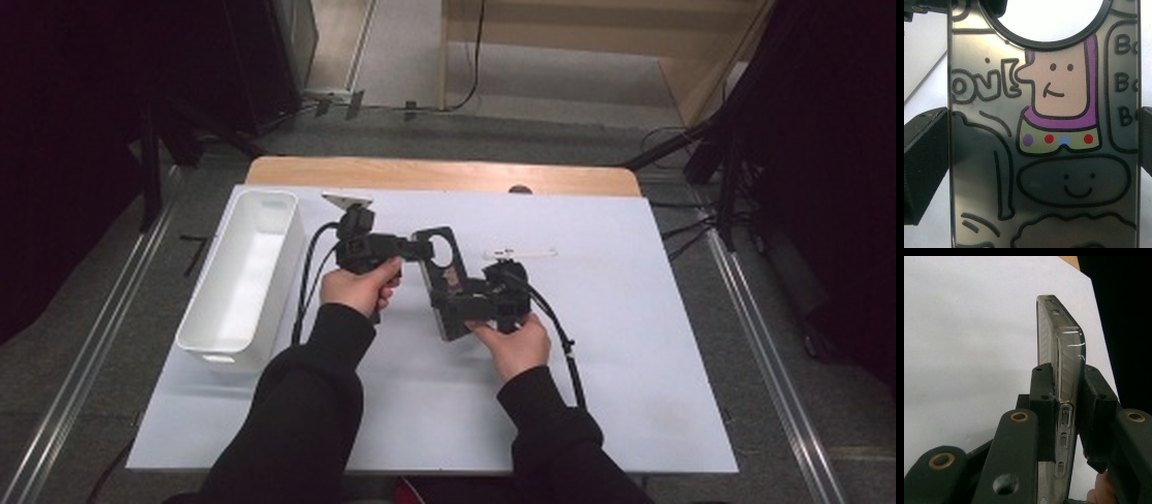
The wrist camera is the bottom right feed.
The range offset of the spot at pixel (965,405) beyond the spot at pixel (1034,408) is 11.4 centimeters.
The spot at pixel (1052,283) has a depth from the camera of 36.0 centimeters.
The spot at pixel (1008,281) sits 27.4 centimeters from the camera.
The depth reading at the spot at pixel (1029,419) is 7.1 centimeters.
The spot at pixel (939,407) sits 17.7 centimeters from the camera.
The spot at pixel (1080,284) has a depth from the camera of 45.1 centimeters.
